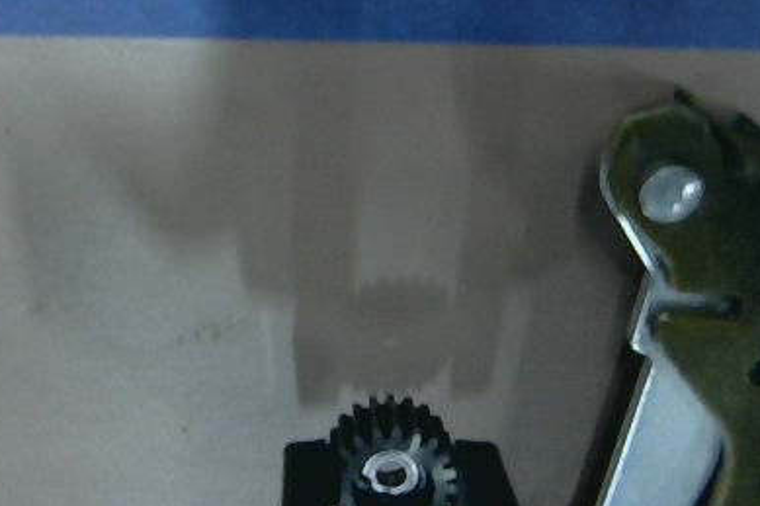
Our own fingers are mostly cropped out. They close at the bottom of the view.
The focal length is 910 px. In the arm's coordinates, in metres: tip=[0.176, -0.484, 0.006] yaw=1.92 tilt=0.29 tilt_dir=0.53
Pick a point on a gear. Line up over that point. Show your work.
Gear: at (399, 477)
Going straight down, the gripper lands at: (390, 498)
Offset right in the picture ≈ 0.001 m
Offset up in the picture ≈ 0.008 m
Picture right, in the arm's axes = (cos(yaw), sin(yaw)) = (cos(1.92), sin(1.92)) = (-0.342, 0.940)
Picture up, in the arm's axes = (-sin(yaw), cos(yaw)) = (-0.940, -0.342)
Move = offset right · picture right + offset up · picture up = 0.001 · (-0.342, 0.940) + 0.008 · (-0.940, -0.342) = (-0.008, -0.002) m
Goal = tip + move = (0.176, -0.484) + (-0.008, -0.002) = (0.168, -0.486) m
Distance to move = √((-0.008)² + (-0.002)²) = 0.008 m
Already lined up (within 0.02 m)? 0.008 < 0.02, so yes
